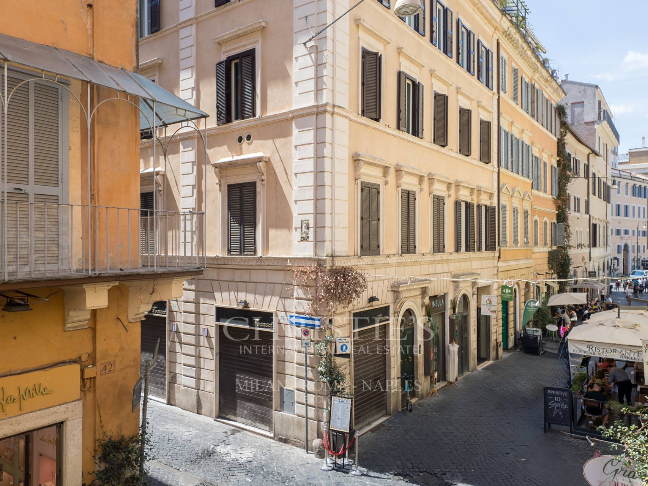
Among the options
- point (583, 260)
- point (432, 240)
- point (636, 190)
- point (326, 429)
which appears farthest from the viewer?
point (636, 190)

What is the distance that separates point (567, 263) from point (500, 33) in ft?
52.9

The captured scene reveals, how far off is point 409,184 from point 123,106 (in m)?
9.02

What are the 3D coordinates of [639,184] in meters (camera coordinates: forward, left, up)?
(64.57, -42.41, 7.87)

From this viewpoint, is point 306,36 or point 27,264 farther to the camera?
point 306,36

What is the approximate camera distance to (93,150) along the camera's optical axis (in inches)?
275

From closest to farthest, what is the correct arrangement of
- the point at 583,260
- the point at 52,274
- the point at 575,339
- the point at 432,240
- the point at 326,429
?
the point at 52,274
the point at 326,429
the point at 575,339
the point at 432,240
the point at 583,260

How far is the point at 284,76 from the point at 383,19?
3.37m

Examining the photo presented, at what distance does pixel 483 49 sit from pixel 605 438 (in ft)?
48.9

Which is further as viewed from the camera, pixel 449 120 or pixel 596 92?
pixel 596 92

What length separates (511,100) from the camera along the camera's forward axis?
22.8 m

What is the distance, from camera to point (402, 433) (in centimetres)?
1233

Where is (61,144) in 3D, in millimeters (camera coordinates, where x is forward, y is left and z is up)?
(6627, 3536, 1328)

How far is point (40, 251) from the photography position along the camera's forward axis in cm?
630

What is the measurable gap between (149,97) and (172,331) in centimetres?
946

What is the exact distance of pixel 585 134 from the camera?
42070 millimetres

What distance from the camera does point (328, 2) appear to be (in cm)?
1120

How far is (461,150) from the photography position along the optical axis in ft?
57.5

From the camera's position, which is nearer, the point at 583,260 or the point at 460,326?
the point at 460,326

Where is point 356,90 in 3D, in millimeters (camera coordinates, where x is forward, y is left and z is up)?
(12269, -818, 3856)

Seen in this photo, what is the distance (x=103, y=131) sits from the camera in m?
7.10

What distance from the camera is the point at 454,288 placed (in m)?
17.3

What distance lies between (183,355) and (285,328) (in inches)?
162
